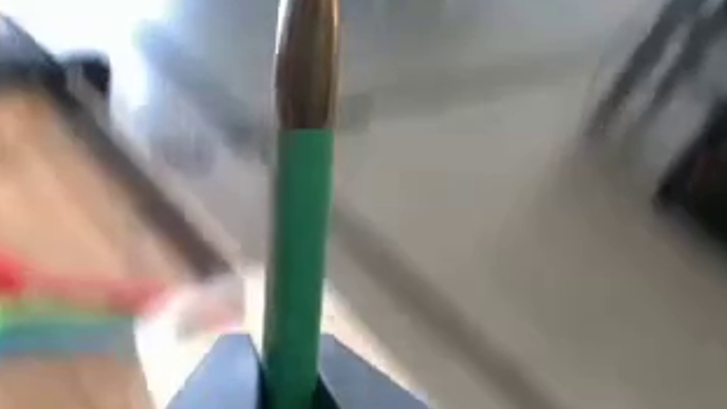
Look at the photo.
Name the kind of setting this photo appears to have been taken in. Indoors, in a blurry room
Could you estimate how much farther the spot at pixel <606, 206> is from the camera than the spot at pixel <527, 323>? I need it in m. 0.6 m
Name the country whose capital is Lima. Peru
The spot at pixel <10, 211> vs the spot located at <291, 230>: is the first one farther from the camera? yes
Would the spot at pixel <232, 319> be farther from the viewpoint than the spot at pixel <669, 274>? no
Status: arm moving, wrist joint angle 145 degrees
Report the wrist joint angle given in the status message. The wrist joint angle is 145 degrees.
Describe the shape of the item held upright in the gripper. Long, thin and rod-like
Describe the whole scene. A slim green object with a shiny brownish upper part stands upright between the gripper's dark fingers. Behind it, the room is very blurred, with tan and colorful patches on the left, a bright area at the upper left and a plain grayish-beige surface on the right.
